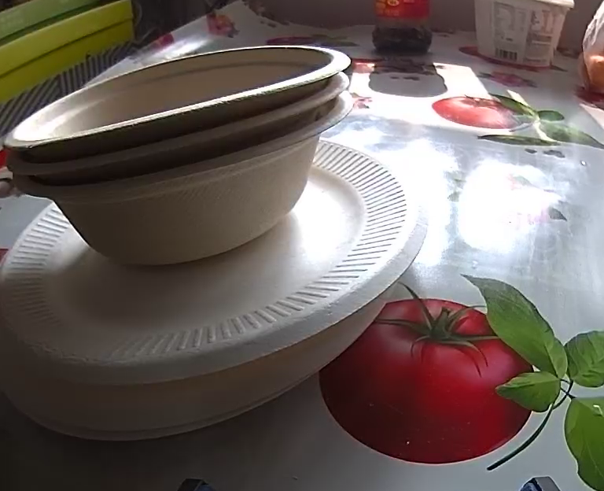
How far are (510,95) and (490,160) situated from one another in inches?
6.00

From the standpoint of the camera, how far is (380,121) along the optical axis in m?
0.322

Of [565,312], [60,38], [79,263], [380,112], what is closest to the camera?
[565,312]

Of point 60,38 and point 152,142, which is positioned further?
point 60,38

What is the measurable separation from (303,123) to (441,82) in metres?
0.306

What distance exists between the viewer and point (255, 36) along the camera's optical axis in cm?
63.9

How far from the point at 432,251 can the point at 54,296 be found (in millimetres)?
151

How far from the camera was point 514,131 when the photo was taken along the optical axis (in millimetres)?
305

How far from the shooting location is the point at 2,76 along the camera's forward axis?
477 millimetres

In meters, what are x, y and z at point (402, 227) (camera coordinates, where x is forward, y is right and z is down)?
(0.163, 0.034, -0.006)

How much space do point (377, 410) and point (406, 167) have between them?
159mm

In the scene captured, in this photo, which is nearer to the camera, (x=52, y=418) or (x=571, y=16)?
(x=52, y=418)

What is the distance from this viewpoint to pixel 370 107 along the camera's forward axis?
0.347 m

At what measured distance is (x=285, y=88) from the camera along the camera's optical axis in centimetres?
13.2

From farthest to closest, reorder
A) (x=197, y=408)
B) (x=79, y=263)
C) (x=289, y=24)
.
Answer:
(x=289, y=24) > (x=79, y=263) > (x=197, y=408)

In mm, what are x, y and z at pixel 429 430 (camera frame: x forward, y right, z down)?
(126, 36, 52)

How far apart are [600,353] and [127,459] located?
0.528 feet

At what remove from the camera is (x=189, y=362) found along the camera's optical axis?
117mm

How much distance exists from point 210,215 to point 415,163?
0.149 metres

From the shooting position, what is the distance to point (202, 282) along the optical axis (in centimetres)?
16.7

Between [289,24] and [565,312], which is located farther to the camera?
[289,24]

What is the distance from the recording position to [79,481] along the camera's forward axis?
0.124 metres

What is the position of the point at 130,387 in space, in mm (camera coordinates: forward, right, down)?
(118, -46, 35)
